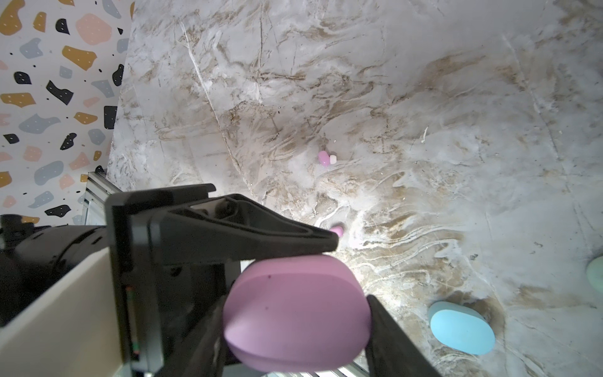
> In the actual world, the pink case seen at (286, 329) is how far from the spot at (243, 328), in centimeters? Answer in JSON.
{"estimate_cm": 1.7}
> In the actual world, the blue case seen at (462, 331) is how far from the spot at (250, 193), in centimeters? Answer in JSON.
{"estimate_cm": 32.5}
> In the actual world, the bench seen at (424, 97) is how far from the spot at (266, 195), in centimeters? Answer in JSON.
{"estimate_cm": 25.4}
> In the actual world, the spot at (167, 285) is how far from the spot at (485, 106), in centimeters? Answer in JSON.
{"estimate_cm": 32.8}
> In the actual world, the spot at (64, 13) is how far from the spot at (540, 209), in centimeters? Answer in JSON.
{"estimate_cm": 82.4}
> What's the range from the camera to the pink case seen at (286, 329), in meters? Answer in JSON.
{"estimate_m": 0.080}
